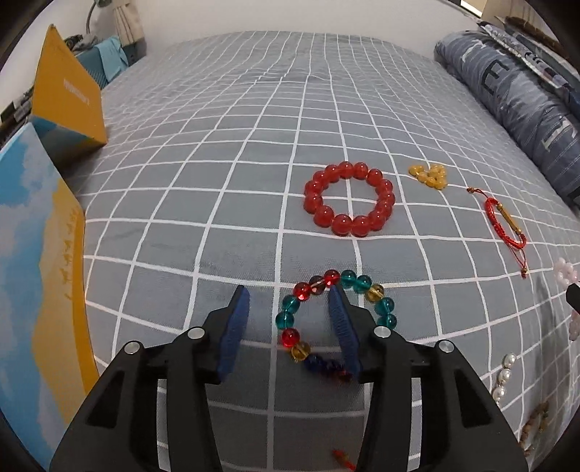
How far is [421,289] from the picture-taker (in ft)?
0.391

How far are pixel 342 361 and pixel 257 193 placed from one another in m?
0.127

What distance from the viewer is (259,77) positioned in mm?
378

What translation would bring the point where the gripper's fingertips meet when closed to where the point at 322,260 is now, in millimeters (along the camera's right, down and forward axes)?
(21, -22, 1)

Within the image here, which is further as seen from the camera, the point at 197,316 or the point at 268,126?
the point at 268,126

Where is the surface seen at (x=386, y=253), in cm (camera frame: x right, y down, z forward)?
(6.4, 1.0, 13.5)

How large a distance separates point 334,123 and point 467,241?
0.645 ft

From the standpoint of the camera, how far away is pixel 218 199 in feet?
0.523

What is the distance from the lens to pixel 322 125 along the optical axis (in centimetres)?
23.8

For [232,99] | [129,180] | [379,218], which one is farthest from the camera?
[232,99]

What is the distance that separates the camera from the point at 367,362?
6.4 cm

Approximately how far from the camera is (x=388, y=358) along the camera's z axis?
0.061 m

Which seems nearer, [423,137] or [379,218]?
[379,218]

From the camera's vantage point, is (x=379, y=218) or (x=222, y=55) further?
(x=222, y=55)

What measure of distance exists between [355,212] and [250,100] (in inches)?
10.02

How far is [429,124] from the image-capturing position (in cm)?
28.4

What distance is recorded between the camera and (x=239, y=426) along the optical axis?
79mm

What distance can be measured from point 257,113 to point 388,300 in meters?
0.261

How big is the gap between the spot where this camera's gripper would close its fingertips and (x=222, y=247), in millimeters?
51

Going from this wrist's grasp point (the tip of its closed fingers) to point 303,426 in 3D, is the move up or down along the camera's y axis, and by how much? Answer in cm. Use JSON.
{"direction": "down", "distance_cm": 5.7}

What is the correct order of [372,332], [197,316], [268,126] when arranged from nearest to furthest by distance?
[372,332] < [197,316] < [268,126]

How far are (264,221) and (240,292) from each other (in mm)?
58

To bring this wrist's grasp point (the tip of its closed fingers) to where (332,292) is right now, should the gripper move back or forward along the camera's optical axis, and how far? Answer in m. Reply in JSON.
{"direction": "back", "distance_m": 0.020}

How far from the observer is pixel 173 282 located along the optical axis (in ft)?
0.394

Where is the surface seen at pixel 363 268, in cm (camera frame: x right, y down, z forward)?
(4.5, 1.8, 12.9)

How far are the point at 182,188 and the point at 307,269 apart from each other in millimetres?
121

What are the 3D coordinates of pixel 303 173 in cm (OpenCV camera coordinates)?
(1.3, -5.5, 18.0)
